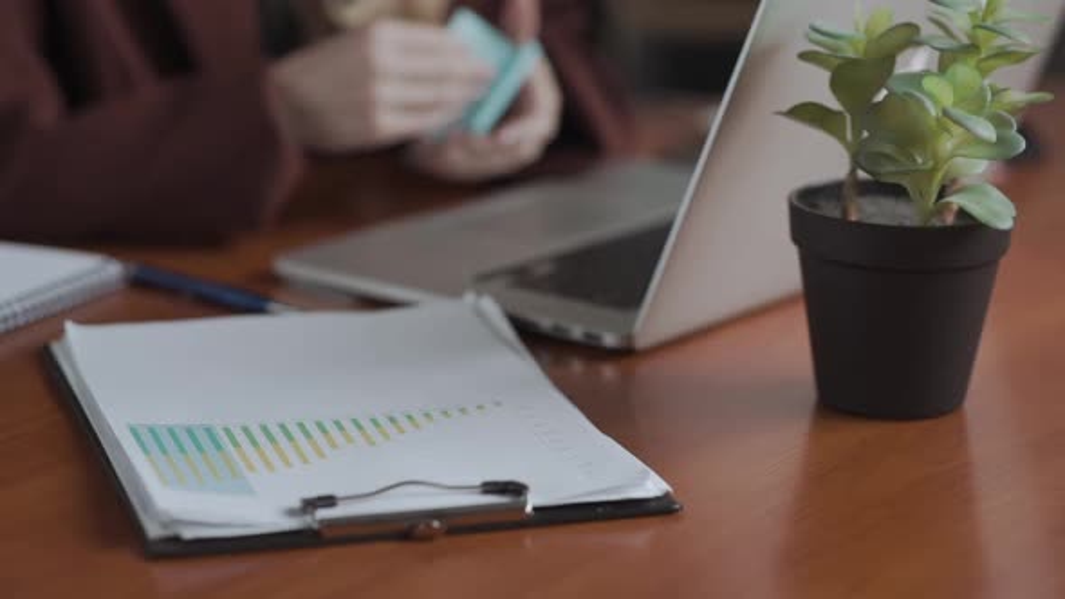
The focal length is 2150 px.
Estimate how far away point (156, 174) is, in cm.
143.9
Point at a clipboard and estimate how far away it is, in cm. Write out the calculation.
Position in the image: (367, 531)
Edge pixels: (112, 482), (681, 509)
Apparent size = sqrt((681 - 112)^2 + (509 - 482)^2) = 570 px
True size ≈ 24.2 cm
Depth = focal length * true size / apparent size = 2150 * 24.2 / 570 = 91.3 cm
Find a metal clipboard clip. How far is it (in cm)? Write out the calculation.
Position in the image: (421, 518)
Edge pixels: (307, 518), (529, 504)
Apparent size = sqrt((529 - 307)^2 + (518 - 504)^2) = 222 px
True size ≈ 9.5 cm
Depth = focal length * true size / apparent size = 2150 * 9.5 / 222 = 92.0 cm
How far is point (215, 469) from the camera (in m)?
0.94
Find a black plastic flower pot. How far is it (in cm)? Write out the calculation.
Position in the image: (892, 305)
Edge pixels: (838, 183), (934, 415)
Apparent size = sqrt((934 - 838)^2 + (415 - 183)^2) = 251 px
True size ≈ 11.9 cm
Depth = focal length * true size / apparent size = 2150 * 11.9 / 251 = 101.9 cm
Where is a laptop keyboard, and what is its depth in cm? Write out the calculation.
Position in the image: (598, 271)
Edge pixels: (490, 276), (661, 255)
Apparent size = sqrt((661 - 490)^2 + (276 - 255)^2) = 172 px
True size ≈ 10.1 cm
Depth = focal length * true size / apparent size = 2150 * 10.1 / 172 = 126.2 cm
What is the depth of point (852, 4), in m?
1.06
